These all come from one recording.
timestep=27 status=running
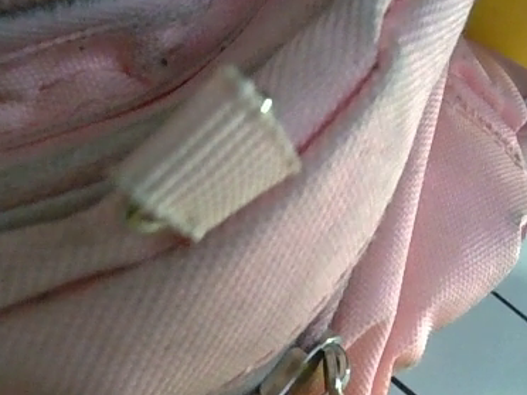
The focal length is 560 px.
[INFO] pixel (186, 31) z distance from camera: 3.2 inches
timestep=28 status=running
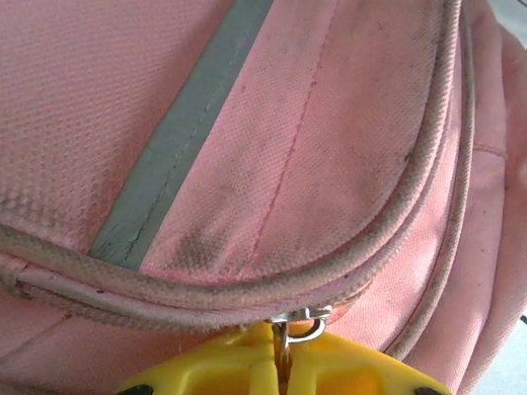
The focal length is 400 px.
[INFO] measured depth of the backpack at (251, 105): 3.8 inches
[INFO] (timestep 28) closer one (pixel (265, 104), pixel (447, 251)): pixel (265, 104)
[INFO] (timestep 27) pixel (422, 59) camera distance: 2.9 inches
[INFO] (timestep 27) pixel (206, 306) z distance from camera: 2.5 inches
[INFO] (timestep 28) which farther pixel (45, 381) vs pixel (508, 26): pixel (508, 26)
